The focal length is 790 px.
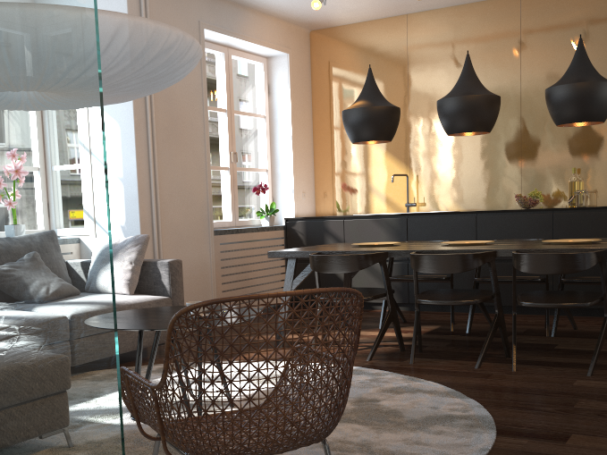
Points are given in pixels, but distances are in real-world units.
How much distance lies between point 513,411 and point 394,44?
5.09m

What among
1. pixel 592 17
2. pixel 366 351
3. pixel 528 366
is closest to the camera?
pixel 528 366

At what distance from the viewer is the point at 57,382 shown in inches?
63.7

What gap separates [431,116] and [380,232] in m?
1.31

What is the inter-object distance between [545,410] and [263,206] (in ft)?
81.6

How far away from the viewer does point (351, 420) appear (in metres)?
3.50

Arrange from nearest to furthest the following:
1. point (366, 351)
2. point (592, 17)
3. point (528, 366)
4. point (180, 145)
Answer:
point (528, 366) → point (366, 351) → point (180, 145) → point (592, 17)

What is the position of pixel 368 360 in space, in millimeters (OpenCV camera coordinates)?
(409, 832, 4913)

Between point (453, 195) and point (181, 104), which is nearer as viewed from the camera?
point (181, 104)

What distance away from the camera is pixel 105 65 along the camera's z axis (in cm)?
288

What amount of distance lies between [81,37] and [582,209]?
5648mm

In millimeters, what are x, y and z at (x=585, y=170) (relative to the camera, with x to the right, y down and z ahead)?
(2467, -491, 7152)

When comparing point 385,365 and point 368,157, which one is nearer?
point 385,365

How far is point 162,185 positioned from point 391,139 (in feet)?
5.97

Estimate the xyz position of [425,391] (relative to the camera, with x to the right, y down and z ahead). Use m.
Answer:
(0.62, 0.84, 4.00)

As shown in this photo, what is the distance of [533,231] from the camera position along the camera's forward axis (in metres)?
6.68

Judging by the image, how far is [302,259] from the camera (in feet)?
25.4

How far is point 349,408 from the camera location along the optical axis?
12.1 ft

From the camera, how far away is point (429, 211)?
7.84 metres

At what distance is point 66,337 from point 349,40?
6988 mm

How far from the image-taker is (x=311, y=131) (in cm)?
840

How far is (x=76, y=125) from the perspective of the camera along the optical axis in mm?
1559

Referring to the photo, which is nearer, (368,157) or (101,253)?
(101,253)
